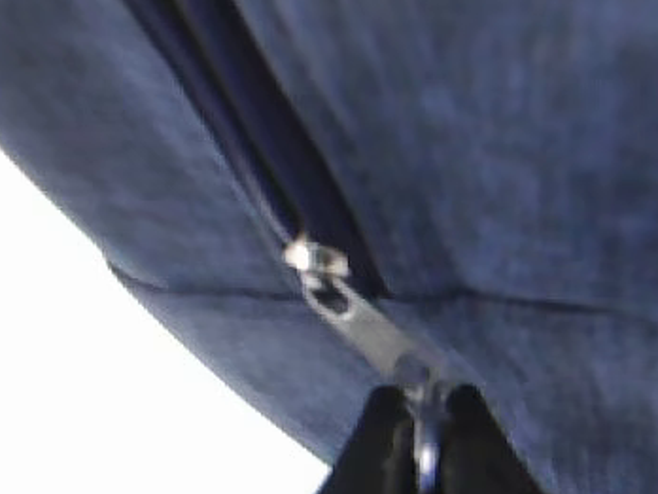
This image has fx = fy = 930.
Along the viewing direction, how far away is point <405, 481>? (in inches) Roughly 3.7 in from the viewpoint.
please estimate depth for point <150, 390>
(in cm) Close to 23.8 cm.
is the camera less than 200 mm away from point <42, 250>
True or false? false
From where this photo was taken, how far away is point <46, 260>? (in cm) About 28.4 cm.
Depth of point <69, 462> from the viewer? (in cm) It's about 23.5 cm away.
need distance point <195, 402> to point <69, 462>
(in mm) About 34 mm.
